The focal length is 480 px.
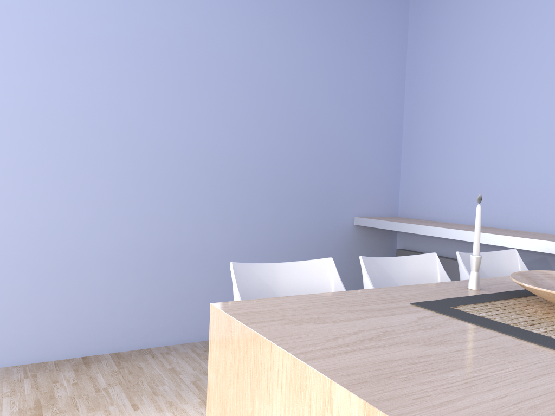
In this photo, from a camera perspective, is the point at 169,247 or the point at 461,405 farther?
the point at 169,247

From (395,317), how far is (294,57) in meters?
2.53

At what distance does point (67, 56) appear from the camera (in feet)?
8.90

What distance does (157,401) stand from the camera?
7.62 ft

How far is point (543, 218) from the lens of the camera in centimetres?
293

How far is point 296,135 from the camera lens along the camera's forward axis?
3.48 meters

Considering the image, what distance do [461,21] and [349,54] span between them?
827mm

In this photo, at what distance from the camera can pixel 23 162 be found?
8.65 ft

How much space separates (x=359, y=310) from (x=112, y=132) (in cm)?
205

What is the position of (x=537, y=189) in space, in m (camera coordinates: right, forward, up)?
(1.61, 2.97, 0.12)

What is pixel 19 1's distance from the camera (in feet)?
8.46

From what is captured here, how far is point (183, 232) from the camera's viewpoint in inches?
122

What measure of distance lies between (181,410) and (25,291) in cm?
116

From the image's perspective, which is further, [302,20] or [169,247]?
[302,20]

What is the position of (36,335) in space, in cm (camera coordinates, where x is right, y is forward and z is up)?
(-137, 272, -72)

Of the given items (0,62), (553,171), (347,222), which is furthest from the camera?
(347,222)

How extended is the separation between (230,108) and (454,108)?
1.64 meters

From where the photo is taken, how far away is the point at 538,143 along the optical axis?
2.97m

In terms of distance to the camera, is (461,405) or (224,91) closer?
(461,405)

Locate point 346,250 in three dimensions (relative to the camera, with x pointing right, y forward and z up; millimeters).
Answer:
(542, 3773, -334)

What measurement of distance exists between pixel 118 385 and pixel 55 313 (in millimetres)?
623

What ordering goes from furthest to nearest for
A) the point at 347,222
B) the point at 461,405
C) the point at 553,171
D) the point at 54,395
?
the point at 347,222
the point at 553,171
the point at 54,395
the point at 461,405

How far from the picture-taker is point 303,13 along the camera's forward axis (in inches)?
136
